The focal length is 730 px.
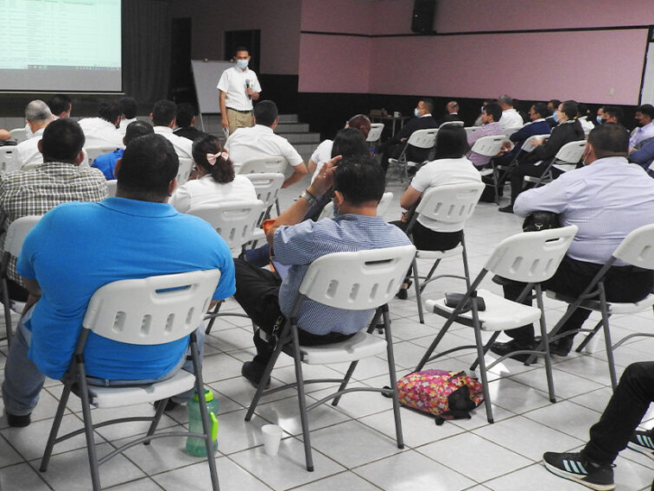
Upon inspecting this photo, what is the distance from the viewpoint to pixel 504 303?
11.2 ft

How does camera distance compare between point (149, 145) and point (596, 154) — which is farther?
point (596, 154)

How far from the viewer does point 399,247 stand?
2.60 m

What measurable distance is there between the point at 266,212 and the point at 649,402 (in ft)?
10.1

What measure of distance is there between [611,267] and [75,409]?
2512 mm

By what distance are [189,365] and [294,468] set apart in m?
0.53

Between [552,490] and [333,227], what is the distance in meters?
1.20

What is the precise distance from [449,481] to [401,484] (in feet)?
0.59

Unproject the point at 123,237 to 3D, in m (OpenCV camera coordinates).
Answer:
(-0.60, -0.02, 2.12)

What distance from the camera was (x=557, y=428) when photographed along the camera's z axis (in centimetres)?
314

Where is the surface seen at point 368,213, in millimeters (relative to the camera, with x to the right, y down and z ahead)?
(156, -124, 2813)

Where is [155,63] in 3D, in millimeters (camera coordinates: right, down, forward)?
(-3710, -3927, 15503)

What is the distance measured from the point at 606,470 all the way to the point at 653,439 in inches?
15.6

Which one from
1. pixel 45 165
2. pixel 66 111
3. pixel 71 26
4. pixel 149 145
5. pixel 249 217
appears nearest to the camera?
pixel 149 145

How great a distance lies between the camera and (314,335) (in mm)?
2774

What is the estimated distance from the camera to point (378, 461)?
2734 millimetres

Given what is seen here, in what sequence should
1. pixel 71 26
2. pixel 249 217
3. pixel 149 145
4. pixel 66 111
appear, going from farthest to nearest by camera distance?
pixel 71 26 → pixel 66 111 → pixel 249 217 → pixel 149 145

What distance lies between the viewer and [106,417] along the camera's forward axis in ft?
9.47

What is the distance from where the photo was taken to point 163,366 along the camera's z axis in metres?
2.28

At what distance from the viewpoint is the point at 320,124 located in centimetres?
1431

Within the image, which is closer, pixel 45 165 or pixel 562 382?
pixel 45 165

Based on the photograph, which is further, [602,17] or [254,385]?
[602,17]

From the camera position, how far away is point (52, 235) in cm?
209
